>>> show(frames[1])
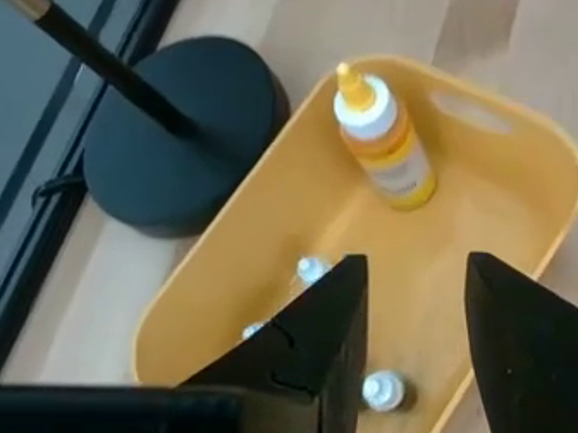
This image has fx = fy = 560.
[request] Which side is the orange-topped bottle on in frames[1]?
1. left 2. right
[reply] 2
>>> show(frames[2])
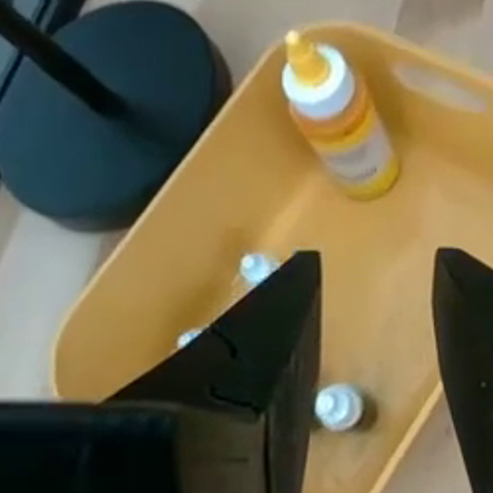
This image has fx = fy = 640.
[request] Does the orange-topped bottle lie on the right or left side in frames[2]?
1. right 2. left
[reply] 1
